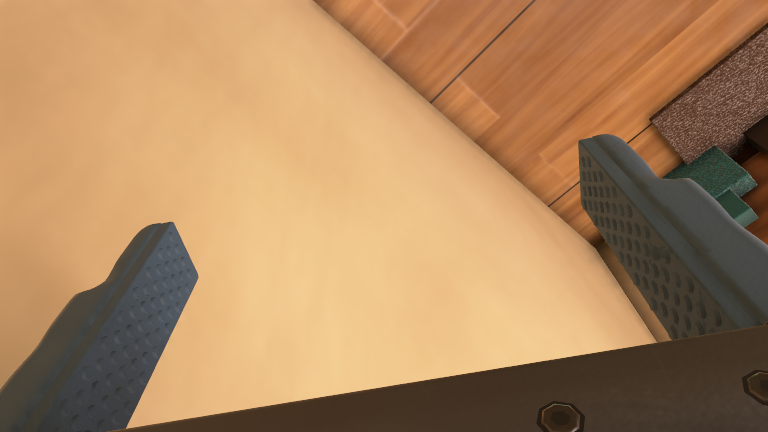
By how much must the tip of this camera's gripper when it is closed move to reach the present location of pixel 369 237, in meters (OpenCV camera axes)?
(-0.009, 0.018, 0.281)

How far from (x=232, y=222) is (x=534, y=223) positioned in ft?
2.304

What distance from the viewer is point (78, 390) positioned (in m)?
0.104

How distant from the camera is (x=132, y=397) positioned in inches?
4.71

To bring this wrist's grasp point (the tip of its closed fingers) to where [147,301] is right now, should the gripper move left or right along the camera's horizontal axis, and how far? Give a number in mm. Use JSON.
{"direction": "left", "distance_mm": 55}

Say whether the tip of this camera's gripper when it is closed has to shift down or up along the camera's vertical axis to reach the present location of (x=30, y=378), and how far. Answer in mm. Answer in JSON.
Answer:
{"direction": "down", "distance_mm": 31}

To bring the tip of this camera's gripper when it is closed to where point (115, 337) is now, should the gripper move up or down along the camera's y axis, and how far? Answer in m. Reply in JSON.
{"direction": "down", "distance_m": 0.027}

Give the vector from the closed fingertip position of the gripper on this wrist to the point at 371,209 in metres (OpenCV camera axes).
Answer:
(-0.009, -0.005, 0.320)

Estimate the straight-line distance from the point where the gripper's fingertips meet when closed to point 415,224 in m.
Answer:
0.374

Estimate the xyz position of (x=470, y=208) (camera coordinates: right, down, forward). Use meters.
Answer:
(0.111, -0.010, 0.703)

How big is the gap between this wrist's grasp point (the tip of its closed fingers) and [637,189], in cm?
6.7

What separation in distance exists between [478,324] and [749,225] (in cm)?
77.5

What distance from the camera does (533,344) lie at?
539 mm

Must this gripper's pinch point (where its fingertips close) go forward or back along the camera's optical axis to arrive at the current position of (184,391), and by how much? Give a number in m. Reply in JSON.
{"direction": "forward", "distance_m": 0.066}

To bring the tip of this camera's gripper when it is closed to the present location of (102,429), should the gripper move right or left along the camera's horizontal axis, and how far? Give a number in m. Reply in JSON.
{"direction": "left", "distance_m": 0.053}

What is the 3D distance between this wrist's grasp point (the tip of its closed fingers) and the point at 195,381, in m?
0.126

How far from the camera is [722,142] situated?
1078mm

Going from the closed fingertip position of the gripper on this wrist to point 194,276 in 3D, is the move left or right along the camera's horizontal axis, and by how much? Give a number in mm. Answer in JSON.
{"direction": "left", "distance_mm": 53}

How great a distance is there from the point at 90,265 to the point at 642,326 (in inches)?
39.60

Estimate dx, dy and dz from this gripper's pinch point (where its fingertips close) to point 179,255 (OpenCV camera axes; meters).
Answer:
(-0.055, 0.012, 0.000)
